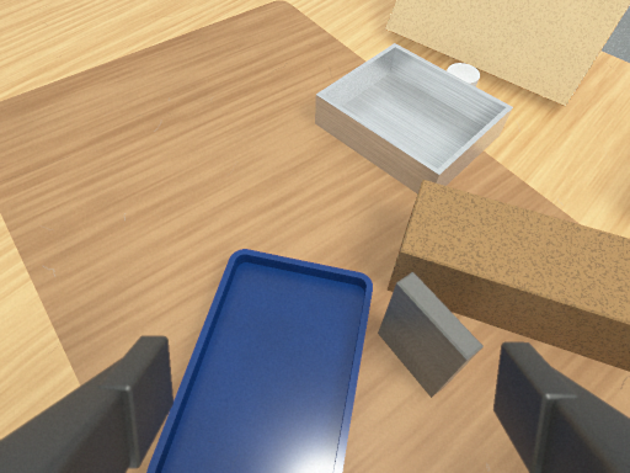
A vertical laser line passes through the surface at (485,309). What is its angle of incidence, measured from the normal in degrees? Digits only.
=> 90
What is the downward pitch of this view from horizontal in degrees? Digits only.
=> 56
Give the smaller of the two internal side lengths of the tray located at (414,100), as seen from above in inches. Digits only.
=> 3
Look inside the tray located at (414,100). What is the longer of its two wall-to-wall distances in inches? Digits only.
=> 3
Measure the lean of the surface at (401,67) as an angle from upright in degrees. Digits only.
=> 0
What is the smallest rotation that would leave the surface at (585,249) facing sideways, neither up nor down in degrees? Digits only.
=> 90
